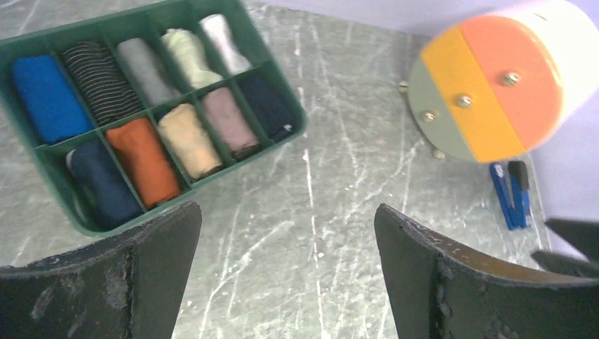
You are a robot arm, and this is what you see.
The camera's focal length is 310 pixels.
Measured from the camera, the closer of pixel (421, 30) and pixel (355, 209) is pixel (355, 209).
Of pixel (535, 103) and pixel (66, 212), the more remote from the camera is pixel (535, 103).
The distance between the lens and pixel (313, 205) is 0.505 m.
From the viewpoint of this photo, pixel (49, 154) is 0.332 m away.
